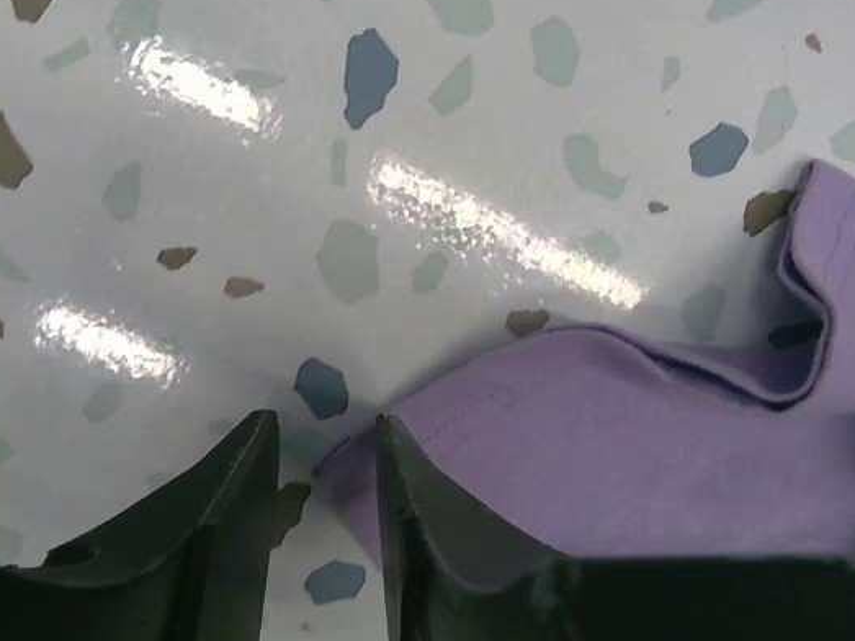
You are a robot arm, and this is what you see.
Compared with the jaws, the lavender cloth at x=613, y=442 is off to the right.
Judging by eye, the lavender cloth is sixteen centimetres from the camera.
